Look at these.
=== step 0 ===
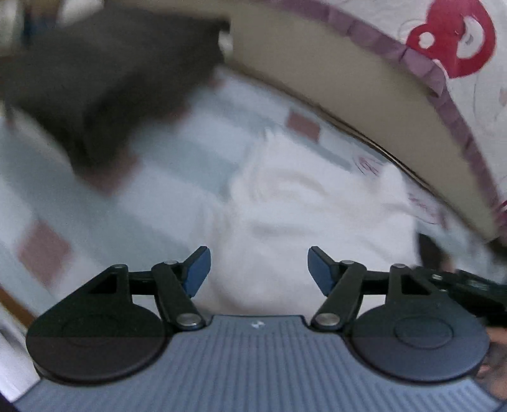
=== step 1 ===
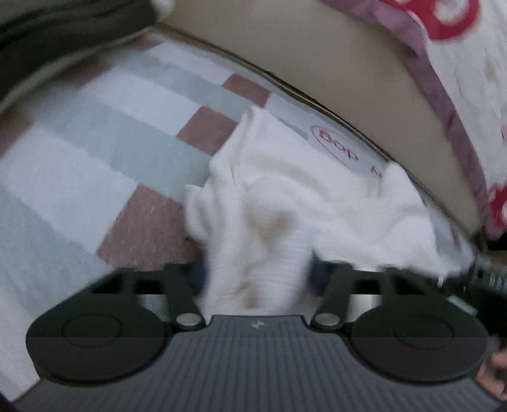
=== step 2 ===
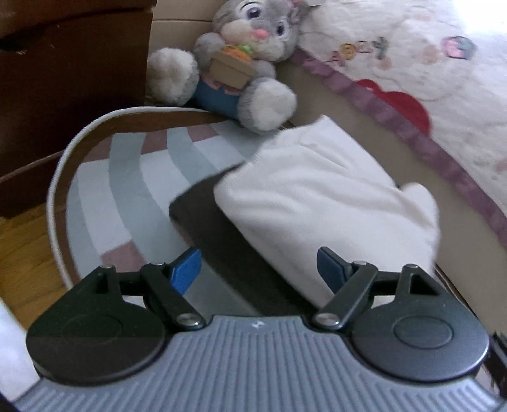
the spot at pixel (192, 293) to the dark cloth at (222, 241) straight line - 9 cm
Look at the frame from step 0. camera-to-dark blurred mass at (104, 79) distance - 16 cm
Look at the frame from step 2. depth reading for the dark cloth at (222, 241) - 24 cm
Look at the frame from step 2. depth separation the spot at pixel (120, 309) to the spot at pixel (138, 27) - 13 cm
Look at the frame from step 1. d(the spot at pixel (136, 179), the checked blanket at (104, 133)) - 7 cm
